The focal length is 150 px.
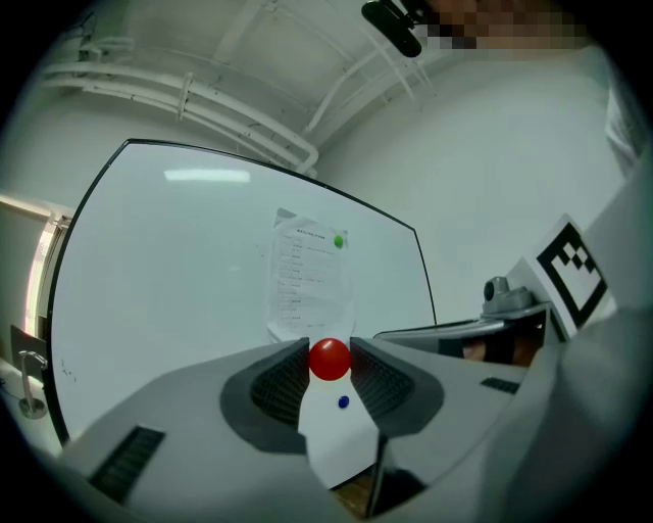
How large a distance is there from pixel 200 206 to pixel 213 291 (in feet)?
0.576

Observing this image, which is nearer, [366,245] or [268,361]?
[268,361]

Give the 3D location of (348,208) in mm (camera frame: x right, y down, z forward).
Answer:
(69, -178, 497)

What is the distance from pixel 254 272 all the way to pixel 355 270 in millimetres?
260

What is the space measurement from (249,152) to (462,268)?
1.994m

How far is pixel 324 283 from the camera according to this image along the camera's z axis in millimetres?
351

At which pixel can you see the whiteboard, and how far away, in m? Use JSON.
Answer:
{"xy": [185, 266], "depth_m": 0.210}

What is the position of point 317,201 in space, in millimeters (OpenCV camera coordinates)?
(-29, -176, 431)

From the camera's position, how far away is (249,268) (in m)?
0.273

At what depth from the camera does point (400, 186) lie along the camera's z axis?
1.054m

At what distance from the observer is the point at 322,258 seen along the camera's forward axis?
37.1 cm

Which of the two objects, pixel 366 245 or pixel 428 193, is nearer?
pixel 366 245

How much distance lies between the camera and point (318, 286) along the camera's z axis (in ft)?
1.113

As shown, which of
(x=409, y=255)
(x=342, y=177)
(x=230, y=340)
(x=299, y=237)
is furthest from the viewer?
(x=342, y=177)

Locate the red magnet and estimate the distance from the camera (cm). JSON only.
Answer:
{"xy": [330, 360], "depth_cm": 10.6}

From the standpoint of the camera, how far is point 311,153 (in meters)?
1.308

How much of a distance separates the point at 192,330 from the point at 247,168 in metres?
0.385

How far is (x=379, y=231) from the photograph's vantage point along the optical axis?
21.86 inches

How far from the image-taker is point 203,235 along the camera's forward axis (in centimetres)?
24.1
